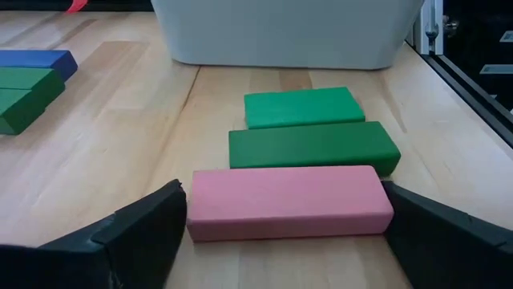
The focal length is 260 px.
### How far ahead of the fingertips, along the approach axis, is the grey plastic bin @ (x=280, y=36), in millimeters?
Depth-wise, along the approach, the grey plastic bin @ (x=280, y=36) lies in front of the fingers by 95 mm.

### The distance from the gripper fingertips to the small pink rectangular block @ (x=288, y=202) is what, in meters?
The Euclidean distance from the gripper fingertips to the small pink rectangular block @ (x=288, y=202) is 0.015 m.

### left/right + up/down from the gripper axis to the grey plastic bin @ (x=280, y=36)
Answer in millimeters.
The sideways and vertical offset from the gripper's axis to the grey plastic bin @ (x=280, y=36) is 5 mm to the right and 66 mm up.

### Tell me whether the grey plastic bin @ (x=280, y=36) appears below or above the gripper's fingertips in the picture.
In the picture, the grey plastic bin @ (x=280, y=36) is above the gripper's fingertips.

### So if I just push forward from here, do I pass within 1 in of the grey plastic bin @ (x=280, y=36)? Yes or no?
no

